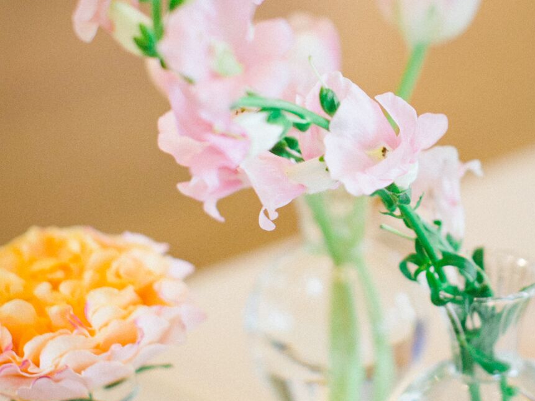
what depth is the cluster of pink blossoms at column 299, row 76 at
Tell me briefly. Estimated at 612 millimeters.
